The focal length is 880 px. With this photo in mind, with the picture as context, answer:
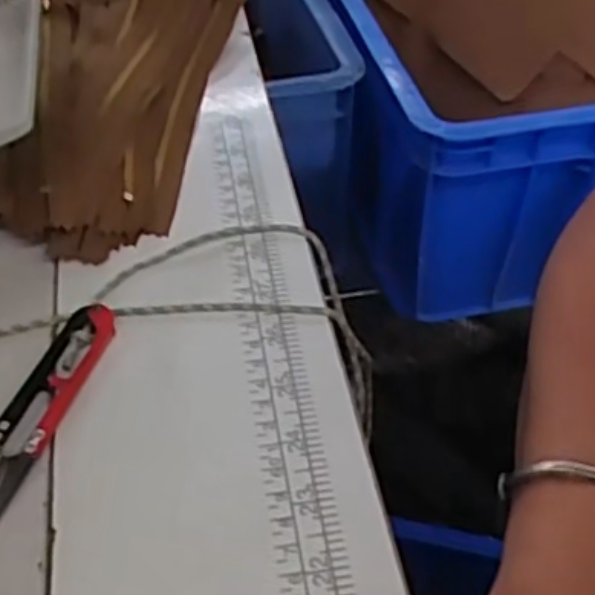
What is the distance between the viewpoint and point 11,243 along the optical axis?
15.42 inches

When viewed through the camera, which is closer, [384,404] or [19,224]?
[19,224]

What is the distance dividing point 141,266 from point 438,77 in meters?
0.423

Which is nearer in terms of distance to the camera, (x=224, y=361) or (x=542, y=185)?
(x=224, y=361)

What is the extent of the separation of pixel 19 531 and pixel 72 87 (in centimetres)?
21.3

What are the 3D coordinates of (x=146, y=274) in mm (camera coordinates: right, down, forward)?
(-65, -10, 375)

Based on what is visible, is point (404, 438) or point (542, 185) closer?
point (542, 185)

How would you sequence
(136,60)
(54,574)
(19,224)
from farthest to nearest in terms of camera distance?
(136,60)
(19,224)
(54,574)

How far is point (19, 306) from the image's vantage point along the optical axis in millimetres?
373

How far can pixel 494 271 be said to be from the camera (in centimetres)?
68.0

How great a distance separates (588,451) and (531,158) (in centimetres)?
31.1

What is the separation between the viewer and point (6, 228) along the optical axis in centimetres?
39.2

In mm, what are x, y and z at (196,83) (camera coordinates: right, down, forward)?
(-54, -114, 466)

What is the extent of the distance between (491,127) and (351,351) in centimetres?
25.0

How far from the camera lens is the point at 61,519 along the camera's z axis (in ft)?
0.983

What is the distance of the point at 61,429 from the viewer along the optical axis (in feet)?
1.061

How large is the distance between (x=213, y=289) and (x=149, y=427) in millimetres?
70

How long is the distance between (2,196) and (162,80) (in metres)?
0.110

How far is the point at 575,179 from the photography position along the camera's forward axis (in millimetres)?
620

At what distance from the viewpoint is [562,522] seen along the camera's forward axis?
0.312 meters

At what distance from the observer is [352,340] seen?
37.8 cm

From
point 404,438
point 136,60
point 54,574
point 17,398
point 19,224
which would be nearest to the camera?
point 54,574

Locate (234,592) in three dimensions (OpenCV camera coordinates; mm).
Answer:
(-20, 94, 283)
